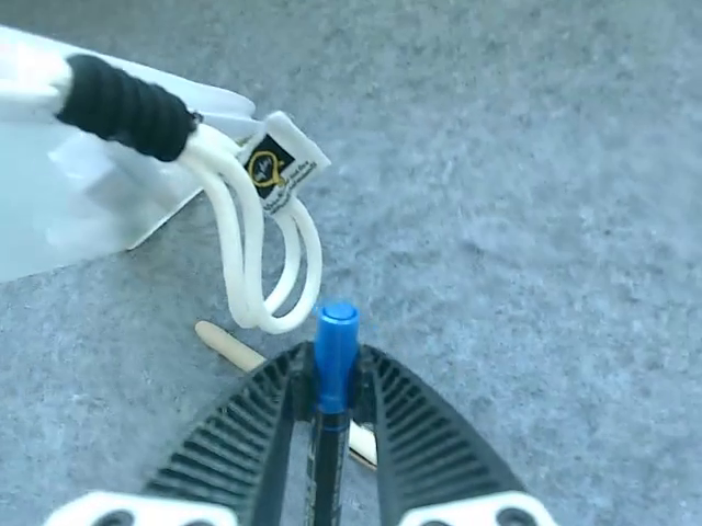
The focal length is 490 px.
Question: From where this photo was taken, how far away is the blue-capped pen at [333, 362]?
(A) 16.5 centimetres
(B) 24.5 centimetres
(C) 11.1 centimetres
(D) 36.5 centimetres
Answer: C

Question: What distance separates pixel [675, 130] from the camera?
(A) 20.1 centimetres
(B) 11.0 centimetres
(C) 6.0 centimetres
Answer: A

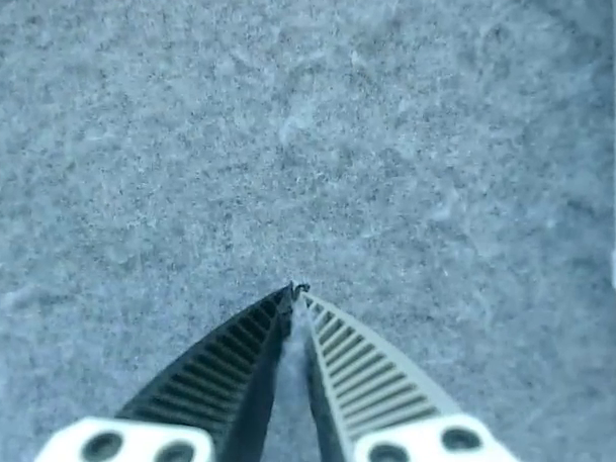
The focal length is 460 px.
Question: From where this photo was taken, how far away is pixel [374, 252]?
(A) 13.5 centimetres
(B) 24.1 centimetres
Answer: A

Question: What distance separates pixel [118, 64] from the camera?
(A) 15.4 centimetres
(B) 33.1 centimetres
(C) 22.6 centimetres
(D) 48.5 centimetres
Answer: A

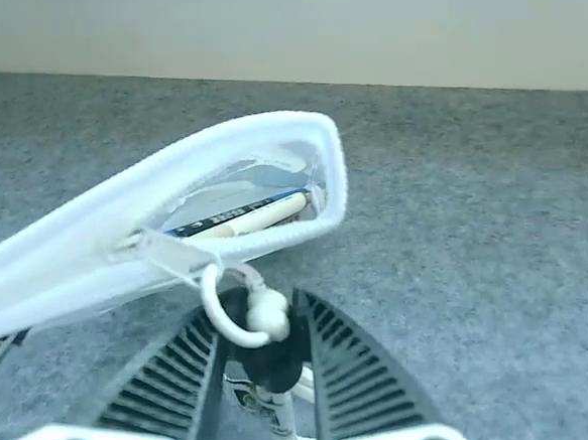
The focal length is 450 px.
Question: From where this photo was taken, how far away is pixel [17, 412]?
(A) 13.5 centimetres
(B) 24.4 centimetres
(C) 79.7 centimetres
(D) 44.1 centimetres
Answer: B

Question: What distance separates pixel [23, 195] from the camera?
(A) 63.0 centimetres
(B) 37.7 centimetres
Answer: B

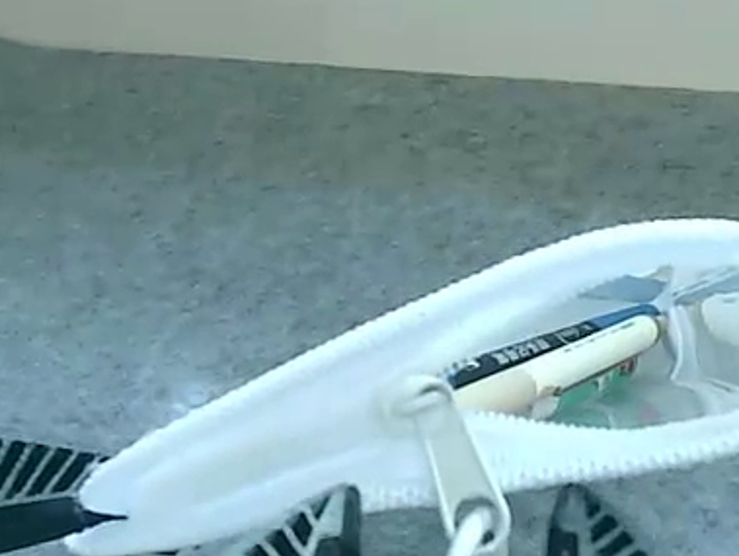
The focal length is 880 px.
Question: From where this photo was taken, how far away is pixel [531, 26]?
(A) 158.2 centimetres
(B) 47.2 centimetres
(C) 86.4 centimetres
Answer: B

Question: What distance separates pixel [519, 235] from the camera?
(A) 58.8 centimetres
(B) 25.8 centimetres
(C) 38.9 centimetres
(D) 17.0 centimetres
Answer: C

